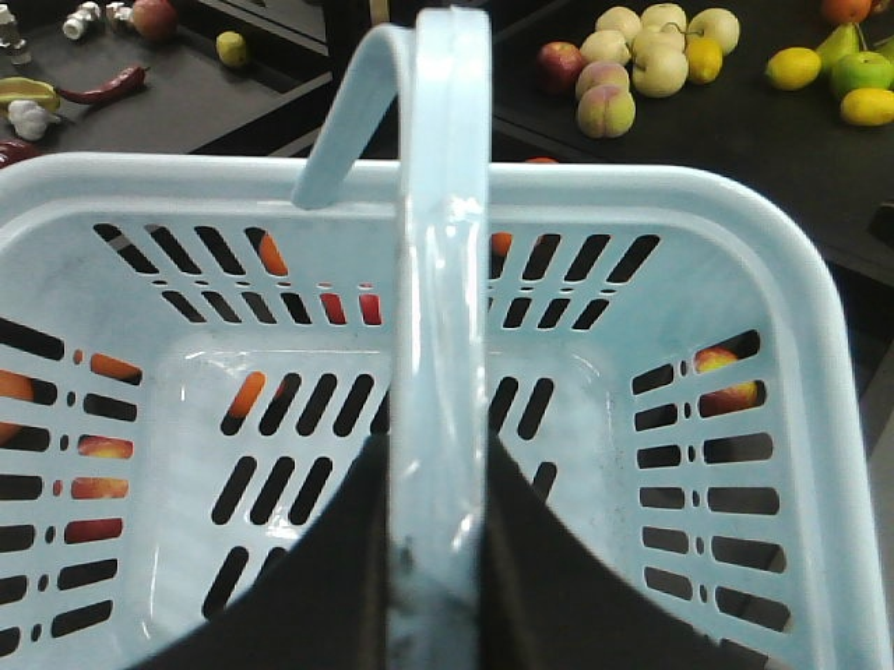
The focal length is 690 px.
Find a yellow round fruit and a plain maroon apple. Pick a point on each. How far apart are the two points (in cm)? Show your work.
Yellow round fruit: pixel (796, 66), depth ≈ 103.9 cm
Plain maroon apple: pixel (560, 62), depth ≈ 105.2 cm
Difference across the image ≈ 35.0 cm
Depth difference = 105.2 - 103.9 = 1.3 cm
Straight-line distance = √(difference across the image² + depth difference²) = √(35.0² + 1.3²) = 35.0 cm
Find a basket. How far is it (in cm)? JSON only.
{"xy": [228, 376], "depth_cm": 34.3}
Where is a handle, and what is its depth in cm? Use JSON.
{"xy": [436, 66], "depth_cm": 10.7}
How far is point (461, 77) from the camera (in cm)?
10.8
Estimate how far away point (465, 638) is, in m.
0.07
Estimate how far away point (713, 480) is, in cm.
24.7
